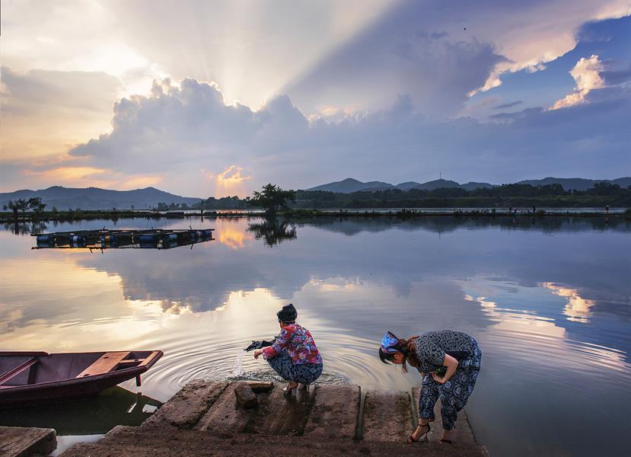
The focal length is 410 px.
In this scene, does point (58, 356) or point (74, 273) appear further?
point (74, 273)

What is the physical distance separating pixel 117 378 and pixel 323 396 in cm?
351

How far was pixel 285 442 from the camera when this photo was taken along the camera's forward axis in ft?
16.0

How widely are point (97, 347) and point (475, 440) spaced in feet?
28.5

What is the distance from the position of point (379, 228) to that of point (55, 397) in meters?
43.8

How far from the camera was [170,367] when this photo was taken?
845 cm

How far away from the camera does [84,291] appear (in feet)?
54.3

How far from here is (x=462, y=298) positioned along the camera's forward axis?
47.1ft

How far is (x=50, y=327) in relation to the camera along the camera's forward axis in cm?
1163

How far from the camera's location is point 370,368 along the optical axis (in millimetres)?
8297

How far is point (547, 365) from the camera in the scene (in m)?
8.48

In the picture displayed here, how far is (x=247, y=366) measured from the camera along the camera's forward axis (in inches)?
324

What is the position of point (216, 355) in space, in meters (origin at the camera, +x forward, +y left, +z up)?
(9.00, 2.17, -2.78)

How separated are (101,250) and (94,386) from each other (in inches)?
1128

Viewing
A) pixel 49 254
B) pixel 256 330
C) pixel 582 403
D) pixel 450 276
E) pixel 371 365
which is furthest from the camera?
pixel 49 254

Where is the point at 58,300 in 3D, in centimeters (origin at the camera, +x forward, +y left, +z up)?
(1495, 935, -262)

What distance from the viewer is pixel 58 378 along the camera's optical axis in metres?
7.60

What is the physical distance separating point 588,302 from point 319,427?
12.4 m

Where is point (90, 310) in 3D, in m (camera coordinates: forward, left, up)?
(13.34, 7.33, -2.66)

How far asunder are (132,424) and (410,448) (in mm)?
4469

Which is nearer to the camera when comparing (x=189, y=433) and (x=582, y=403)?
(x=189, y=433)

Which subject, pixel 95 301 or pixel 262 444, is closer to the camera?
pixel 262 444

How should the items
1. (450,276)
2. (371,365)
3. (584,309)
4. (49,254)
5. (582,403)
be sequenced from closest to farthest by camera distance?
1. (582,403)
2. (371,365)
3. (584,309)
4. (450,276)
5. (49,254)
